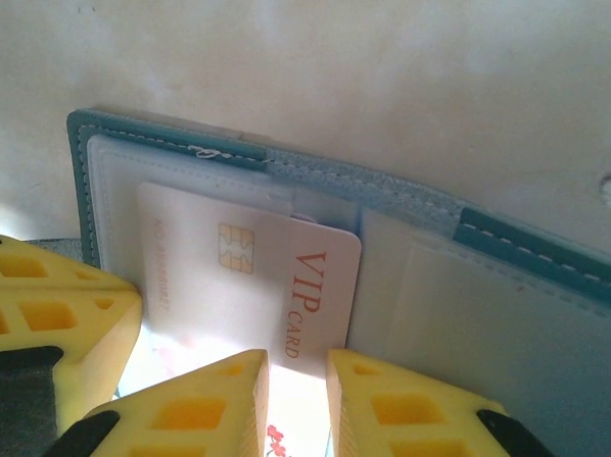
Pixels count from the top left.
In this picture, the part-drawn VIP credit card at pixel [204, 294] is left of the gripper or right?
Options: left | right
-> left
depth from camera for the part-drawn VIP credit card at pixel [204, 294]
Options: 8 in | 6 in | 4 in
-> 4 in
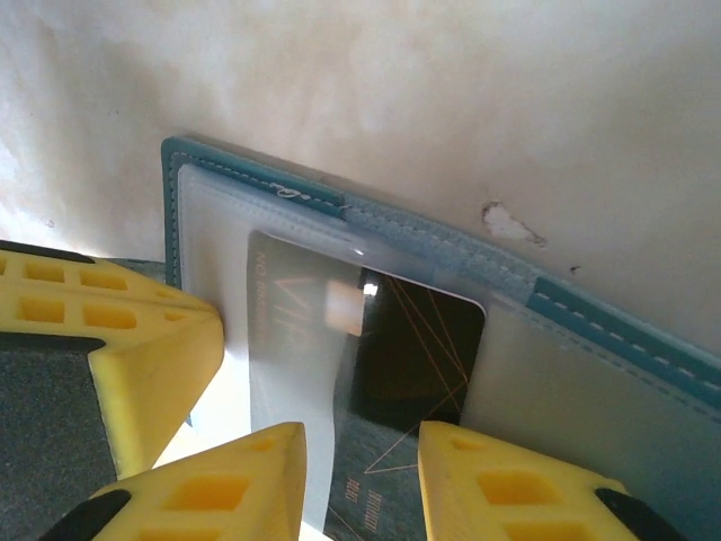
In this picture, the dark credit card at pixel [417, 349] is left of the gripper or right?
Options: right | left
-> right
depth from camera for the dark credit card at pixel [417, 349]
Options: 1 in | 2 in | 3 in
-> 3 in
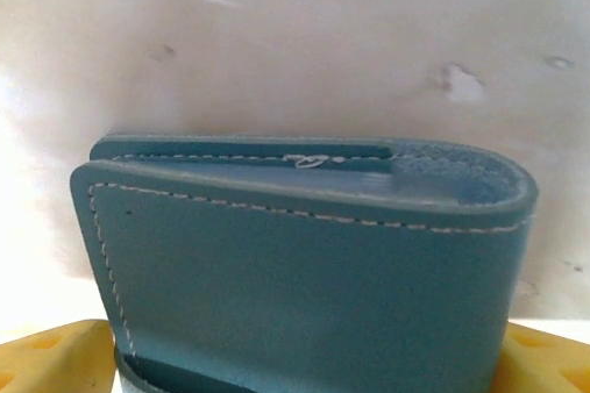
depth from camera for the card holder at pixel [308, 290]
Options: 5 in | 11 in | 3 in | 21 in
-> 3 in
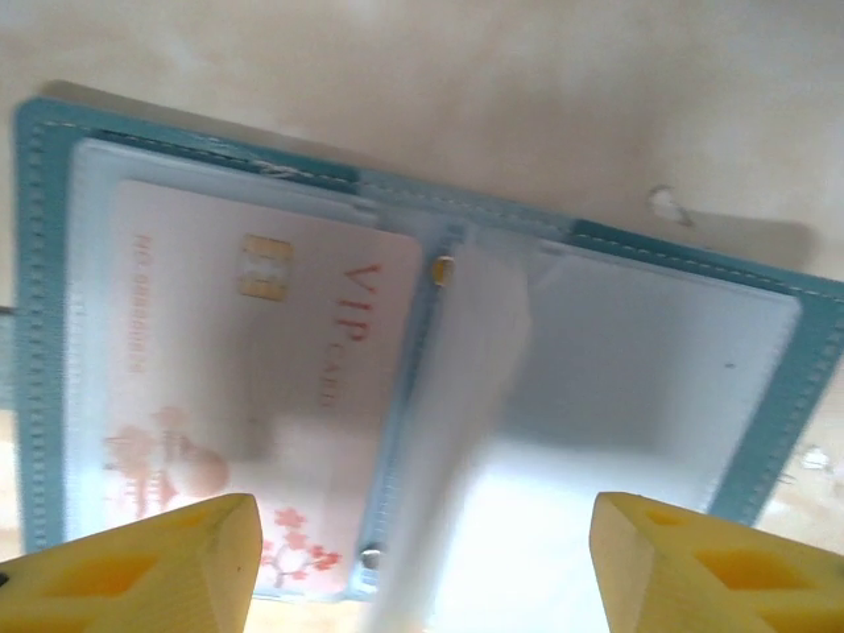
depth from camera for the teal-blue card holder at pixel [38, 331]
Options: 8 in | 18 in | 2 in | 4 in
-> 4 in
